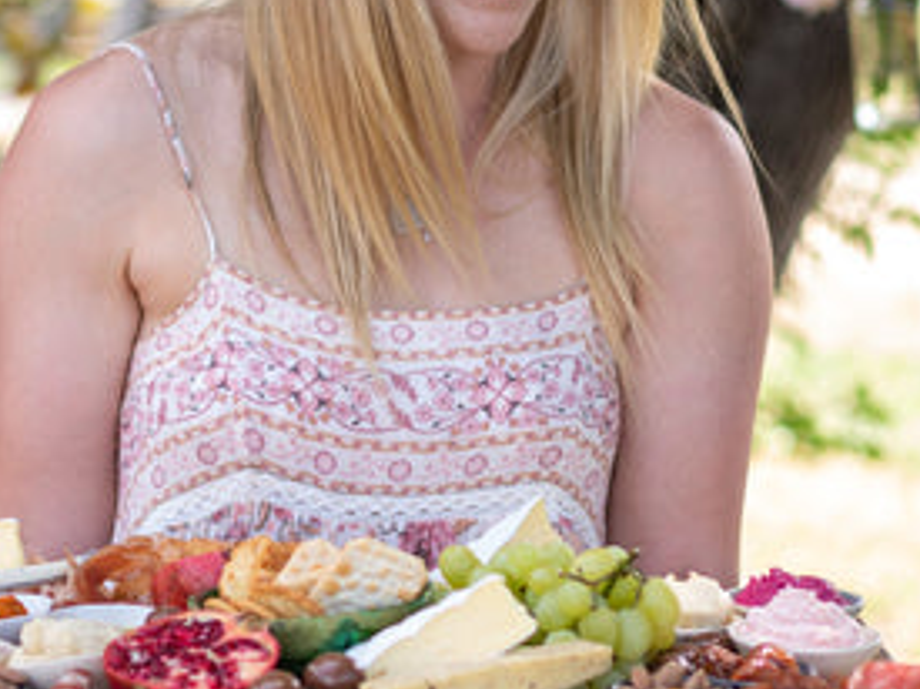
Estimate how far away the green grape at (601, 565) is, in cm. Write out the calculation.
Opposite edges: (570, 574), (631, 555)
Actual span ≈ 3.7 cm
Apparent span = √((631 − 570)² + (574 − 555)²) = 64 px
Focal length ≈ 4650 px
Depth = focal length × actual span / apparent span = 4650 × 3.7 / 64 = 268.8 cm
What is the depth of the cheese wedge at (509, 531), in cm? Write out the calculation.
Opposite edges: (467, 548), (548, 510)
Actual span ≈ 5.3 cm
Apparent span = √((548 − 467)² + (548 − 510)²) = 89 px
Depth = focal length × actual span / apparent span = 4650 × 5.3 / 89 = 276.9 cm
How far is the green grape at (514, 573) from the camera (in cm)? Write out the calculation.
Opposite edges: (536, 546), (516, 596)
Actual span ≈ 3.1 cm
Apparent span = √((536 − 516)² + (596 − 546)²) = 54 px
Depth = focal length × actual span / apparent span = 4650 × 3.1 / 54 = 266.9 cm
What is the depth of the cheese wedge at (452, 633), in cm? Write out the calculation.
Opposite edges: (365, 678), (519, 601)
Actual span ≈ 9.6 cm
Apparent span = √((519 − 365)² + (678 − 601)²) = 172 px
Depth = focal length × actual span / apparent span = 4650 × 9.6 / 172 = 259.5 cm
